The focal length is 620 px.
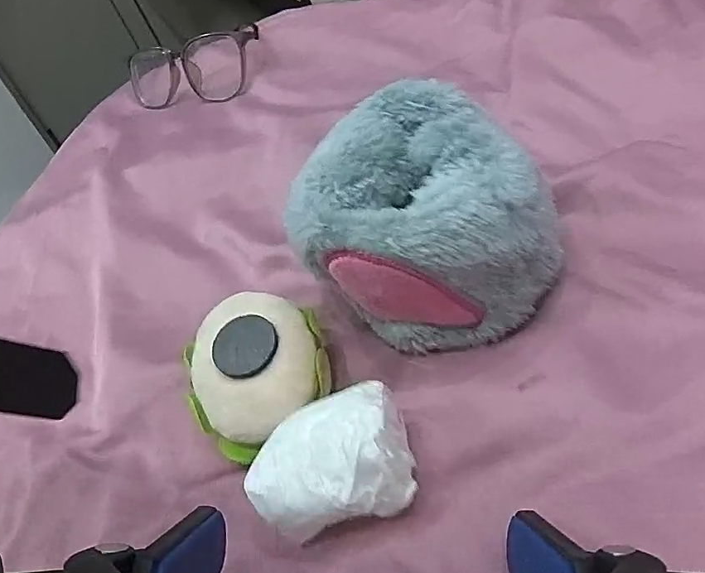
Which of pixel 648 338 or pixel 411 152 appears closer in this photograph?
pixel 648 338

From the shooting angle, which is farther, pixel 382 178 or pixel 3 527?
pixel 3 527

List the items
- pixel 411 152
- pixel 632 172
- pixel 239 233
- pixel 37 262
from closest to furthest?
pixel 411 152 → pixel 632 172 → pixel 239 233 → pixel 37 262

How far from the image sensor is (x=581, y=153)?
0.803 feet

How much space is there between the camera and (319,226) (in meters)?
0.191

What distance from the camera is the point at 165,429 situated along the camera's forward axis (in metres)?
0.229

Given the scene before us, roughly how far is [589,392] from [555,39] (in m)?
0.212

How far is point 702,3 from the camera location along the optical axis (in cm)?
28.8

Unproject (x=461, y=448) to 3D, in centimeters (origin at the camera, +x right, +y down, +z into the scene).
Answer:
(3.2, 4.7, 17.6)

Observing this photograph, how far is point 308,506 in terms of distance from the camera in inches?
6.33

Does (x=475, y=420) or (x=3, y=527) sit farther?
(x=3, y=527)

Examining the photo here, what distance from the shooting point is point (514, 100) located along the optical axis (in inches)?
11.30

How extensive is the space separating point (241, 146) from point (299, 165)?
2.13 inches

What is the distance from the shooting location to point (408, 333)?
20.6cm

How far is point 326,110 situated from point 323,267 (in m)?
0.165

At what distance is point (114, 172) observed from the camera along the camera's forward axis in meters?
0.384

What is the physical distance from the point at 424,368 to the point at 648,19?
24.2 cm

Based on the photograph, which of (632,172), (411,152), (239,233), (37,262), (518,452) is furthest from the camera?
(37,262)

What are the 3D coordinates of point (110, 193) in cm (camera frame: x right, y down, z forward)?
(-15.0, -6.1, 36.5)

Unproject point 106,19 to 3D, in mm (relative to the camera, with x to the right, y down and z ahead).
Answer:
(-500, -564, 1122)

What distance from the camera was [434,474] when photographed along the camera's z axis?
173 mm

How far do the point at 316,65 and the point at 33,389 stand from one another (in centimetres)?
30.6

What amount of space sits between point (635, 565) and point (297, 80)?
1.157 feet
